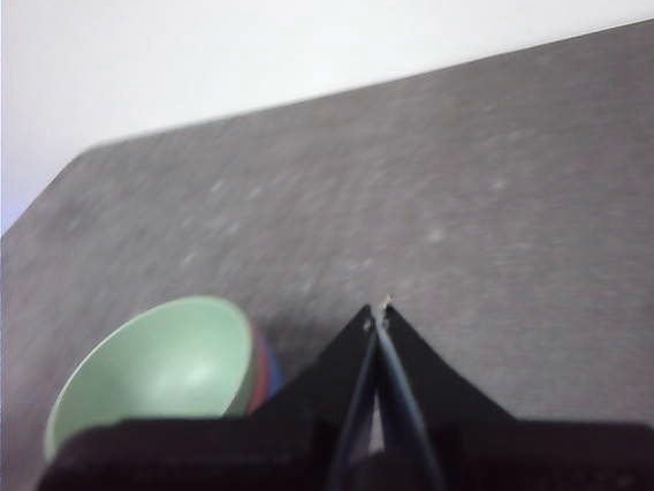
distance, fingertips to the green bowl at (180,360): 37 centimetres.
